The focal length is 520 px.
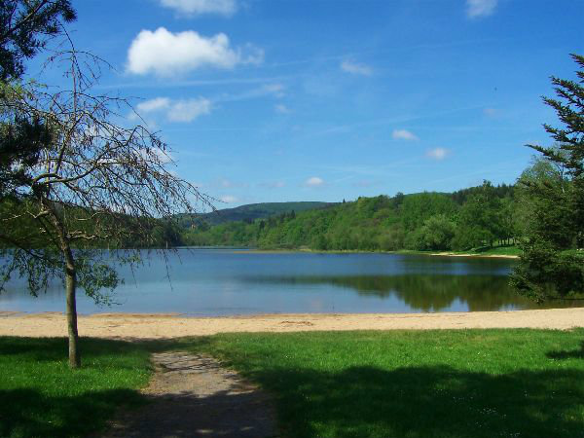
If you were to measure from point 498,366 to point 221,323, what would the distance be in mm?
14586

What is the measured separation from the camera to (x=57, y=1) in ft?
23.0

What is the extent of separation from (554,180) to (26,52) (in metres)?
10.1

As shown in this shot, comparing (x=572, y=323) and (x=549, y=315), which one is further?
(x=549, y=315)

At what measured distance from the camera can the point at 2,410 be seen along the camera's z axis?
6414mm

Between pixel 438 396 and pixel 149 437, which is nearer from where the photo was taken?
pixel 149 437

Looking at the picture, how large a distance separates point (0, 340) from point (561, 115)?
44.0ft

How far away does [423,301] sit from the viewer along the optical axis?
3509cm

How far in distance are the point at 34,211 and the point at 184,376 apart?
4.14 m

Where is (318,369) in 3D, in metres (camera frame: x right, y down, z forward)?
(0.49, 2.76, 9.58)

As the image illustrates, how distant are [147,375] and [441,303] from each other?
27.3m

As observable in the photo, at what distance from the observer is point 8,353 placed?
1047 centimetres

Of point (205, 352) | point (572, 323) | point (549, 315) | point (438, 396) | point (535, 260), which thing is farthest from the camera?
point (549, 315)

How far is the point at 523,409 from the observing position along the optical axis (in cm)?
653

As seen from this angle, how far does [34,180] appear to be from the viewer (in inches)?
277

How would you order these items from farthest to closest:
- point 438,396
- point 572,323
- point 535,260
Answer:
point 572,323, point 535,260, point 438,396

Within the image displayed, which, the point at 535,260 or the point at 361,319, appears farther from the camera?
the point at 361,319

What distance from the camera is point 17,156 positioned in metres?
5.84

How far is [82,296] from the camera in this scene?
37312 mm

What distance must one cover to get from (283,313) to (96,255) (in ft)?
58.7

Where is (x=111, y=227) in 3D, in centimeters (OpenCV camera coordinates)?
(-269, 12, 777)

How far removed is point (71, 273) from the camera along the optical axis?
29.0 feet

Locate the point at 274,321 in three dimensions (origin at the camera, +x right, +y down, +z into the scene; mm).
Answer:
(-762, 4594, 23328)
